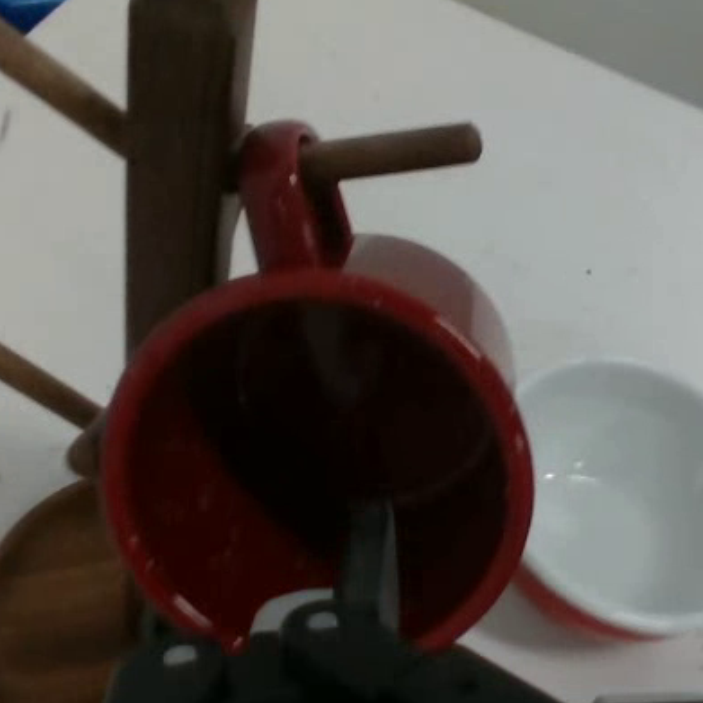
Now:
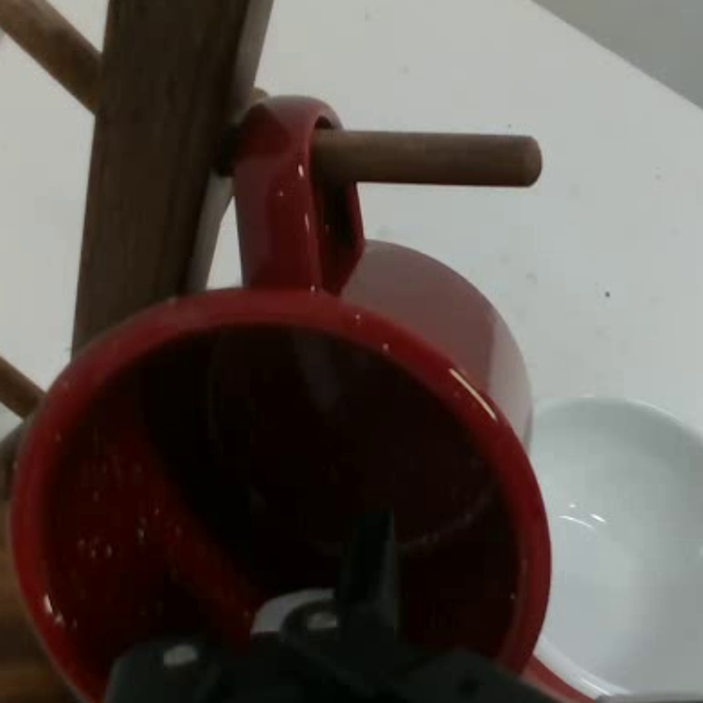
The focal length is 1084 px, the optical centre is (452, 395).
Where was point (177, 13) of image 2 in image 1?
[180, 66]
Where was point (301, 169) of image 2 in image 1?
[292, 177]
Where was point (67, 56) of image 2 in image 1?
[97, 116]
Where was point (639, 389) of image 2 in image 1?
[629, 355]
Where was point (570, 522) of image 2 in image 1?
[580, 480]
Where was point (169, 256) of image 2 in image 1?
[197, 267]
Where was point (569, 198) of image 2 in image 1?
[540, 191]
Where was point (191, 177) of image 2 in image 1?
[207, 197]
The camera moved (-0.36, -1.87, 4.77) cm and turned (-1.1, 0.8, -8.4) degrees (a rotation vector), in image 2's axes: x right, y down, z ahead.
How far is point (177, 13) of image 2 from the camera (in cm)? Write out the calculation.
Same point in image 1: (180, 66)
Lens distortion: small
Corrected for the turn = (180, 66) rotated by (1.1, -0.8, 8.4) degrees = (215, 4)
Disparity in x = 215 - 177 = 38 px
Pixels from centre = 215 - 452 = -237 px
Depth = (focal length * move right - pixels from centre * move ahead) / disparity = (1084 * (-0.36) - (-237) * 4.77) / 38 = (-390.24 - (-1130.49)) / 38 = 740.25 / 38 = 19.5 cm
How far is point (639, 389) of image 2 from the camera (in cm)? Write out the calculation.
Same point in image 1: (629, 355)
Lens distortion: small
Corrected for the turn = (629, 355) rotated by (1.1, -0.8, 8.4) degrees = (619, 359)
Disparity in y = 359 - 389 = -30 px
Pixels from centre = 359 - 395 = -36 px
Depth = (focal length * move down - pixels from centre * move ahead) / disparity = (1084 * (-1.87) - (-36) * 4.77) / (-30) = (-2027.08 - (-171.72)) / (-30) = -1855.36 / (-30) = 61.8 cm
